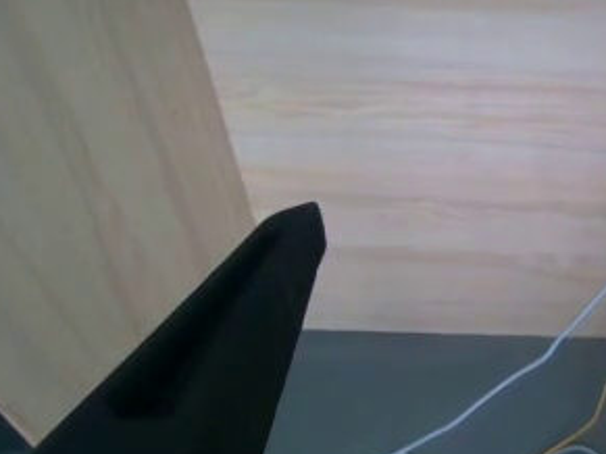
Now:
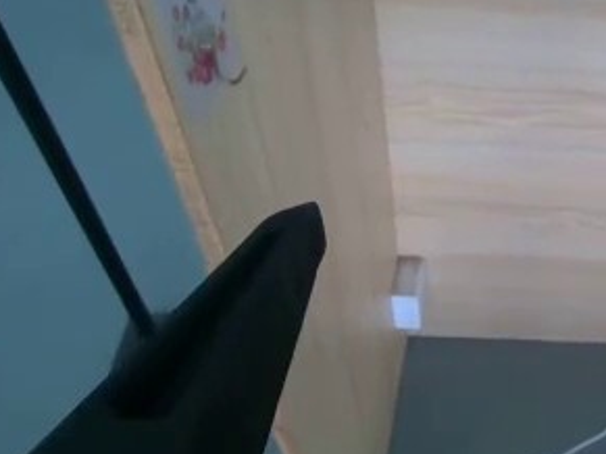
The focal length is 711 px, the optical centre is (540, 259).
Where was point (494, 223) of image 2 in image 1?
[350, 213]
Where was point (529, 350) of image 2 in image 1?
[409, 342]
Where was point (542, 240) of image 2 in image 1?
[401, 230]
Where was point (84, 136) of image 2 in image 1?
hidden
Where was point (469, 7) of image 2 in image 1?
out of view
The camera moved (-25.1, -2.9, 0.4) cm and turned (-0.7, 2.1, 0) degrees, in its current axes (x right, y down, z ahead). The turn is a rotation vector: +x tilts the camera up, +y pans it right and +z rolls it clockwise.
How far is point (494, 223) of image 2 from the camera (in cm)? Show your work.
Match in image 1: (350, 213)
Lens distortion: small
Without the rotation = (350, 213) rotated by (0.7, -2.1, 0) degrees = (322, 204)
Disparity in x = 322 - 494 = -172 px
Pixels from centre = 322 - 540 = -218 px
Depth = (focal length × move right - pixels from centre × move ahead) / disparity = (711 × (-25.1) - (-218) × 0.4) / (-172) = (-17846.1 - (-87.2)) / (-172) = -17758.9 / (-172) = 103.2 cm
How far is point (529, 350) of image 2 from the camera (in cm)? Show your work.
Match in image 1: (409, 342)
Lens distortion: small
Without the rotation = (409, 342) rotated by (0.7, -2.1, 0) degrees = (382, 334)
Disparity in x = 382 - 529 = -147 px
Pixels from centre = 382 - 540 = -158 px
Depth = (focal length × move right - pixels from centre × move ahead) / disparity = (711 × (-25.1) - (-158) × 0.4) / (-147) = (-17846.1 - (-63.2)) / (-147) = -17782.9 / (-147) = 121.0 cm
